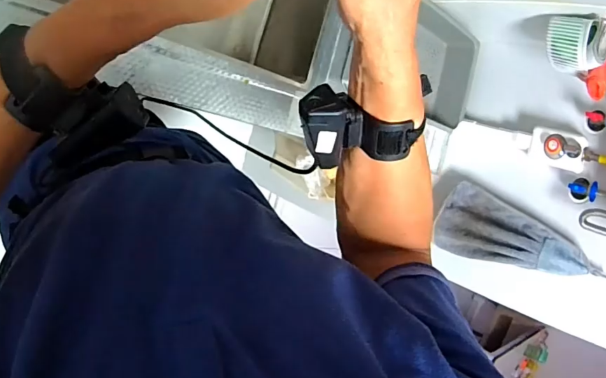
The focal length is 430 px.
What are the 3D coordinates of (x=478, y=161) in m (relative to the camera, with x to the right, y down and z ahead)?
(0.405, -0.054, 0.933)

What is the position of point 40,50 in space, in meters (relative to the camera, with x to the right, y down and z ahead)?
(-0.137, -0.069, 0.185)

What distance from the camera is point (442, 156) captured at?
3.337 feet

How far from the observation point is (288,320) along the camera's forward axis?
0.249m

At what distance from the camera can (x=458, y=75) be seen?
0.949 metres

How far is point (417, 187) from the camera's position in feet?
1.190

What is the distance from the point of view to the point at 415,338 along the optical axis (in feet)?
0.833

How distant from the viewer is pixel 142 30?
19.9cm

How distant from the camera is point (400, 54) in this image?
0.276 metres

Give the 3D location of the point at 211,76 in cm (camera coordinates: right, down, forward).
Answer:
(-13.9, -17.0, 63.0)

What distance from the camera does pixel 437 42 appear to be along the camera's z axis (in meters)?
0.948

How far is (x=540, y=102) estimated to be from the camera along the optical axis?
0.848 m
